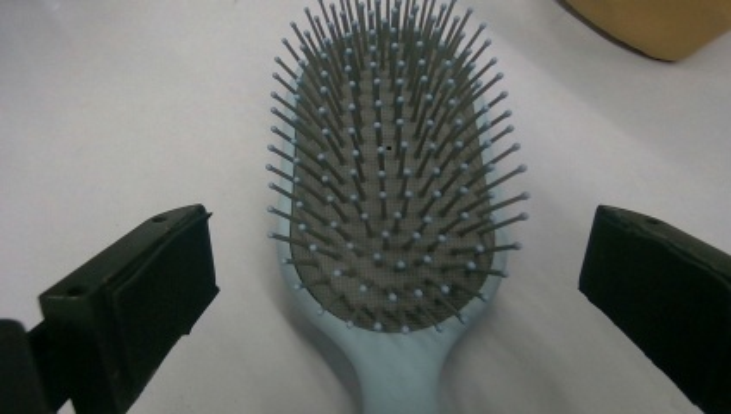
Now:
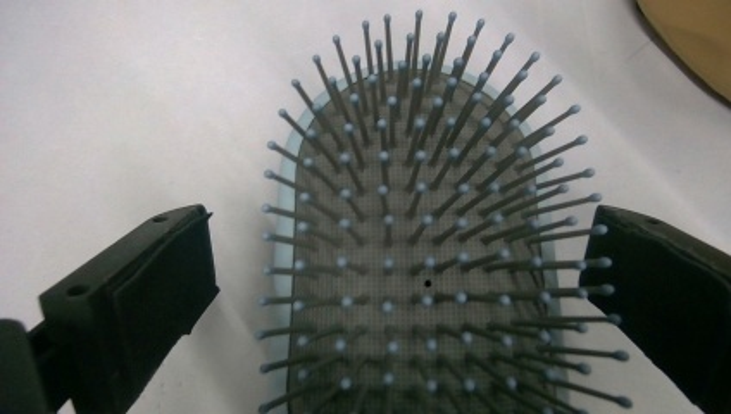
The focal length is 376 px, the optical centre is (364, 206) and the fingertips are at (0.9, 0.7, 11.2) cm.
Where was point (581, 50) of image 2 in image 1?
[512, 19]
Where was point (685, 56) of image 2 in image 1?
[589, 15]
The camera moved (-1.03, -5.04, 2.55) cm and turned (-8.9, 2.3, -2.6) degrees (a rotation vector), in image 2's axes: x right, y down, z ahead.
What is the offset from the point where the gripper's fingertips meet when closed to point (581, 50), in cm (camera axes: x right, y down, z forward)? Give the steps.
Match in image 1: (512, 19)
Lens distortion: small
With the camera's turn undone = (512, 19) rotated by (8.9, -2.3, 2.6) degrees = (518, -49)
Disparity in y = -49 - 50 = -99 px
Pixels from centre = -49 - 206 = -255 px
Depth = (focal length × move down - pixels from centre × move ahead) / disparity = (376 × (-5.04) - (-255) × 2.55) / (-99) = (-1895.04 - (-650.25)) / (-99) = -1244.79 / (-99) = 12.6 cm
Right of the camera = (x - centre x) × depth / focal length = (581 - 364) × 12.6 / 376 = 7.3 cm
Down from the camera = (y - centre y) × depth / focal length = (50 - 206) × 12.6 / 376 = -5.2 cm
Offset = (right, down, depth) - fingertips = (7.3, -5.2, 12.6) - (0.9, 0.7, 11.2) = (6.4, -5.9, 1.4) cm
Would closing now pinch that exact spot? no
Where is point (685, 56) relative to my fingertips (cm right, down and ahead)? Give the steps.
Match in image 1: (589, 15)
Lens distortion: small
With the camera's turn undone = (589, 15) rotated by (8.9, -2.3, 2.6) degrees = (599, -48)
Disparity in y = -48 - 56 = -104 px
Pixels from centre = -48 - 206 = -254 px
Depth = (focal length × move down - pixels from centre × move ahead) / disparity = (376 × (-5.04) - (-254) × 2.55) / (-104) = (-1895.04 - (-647.7)) / (-104) = -1247.34 / (-104) = 12.0 cm
Right of the camera = (x - centre x) × depth / focal length = (685 - 364) × 12.0 / 376 = 10.2 cm
Down from the camera = (y - centre y) × depth / focal length = (56 - 206) × 12.0 / 376 = -4.8 cm
Offset = (right, down, depth) - fingertips = (10.2, -4.8, 12.0) - (0.9, 0.7, 11.2) = (9.3, -5.5, 0.8) cm
Would closing now pinch that exact spot? no
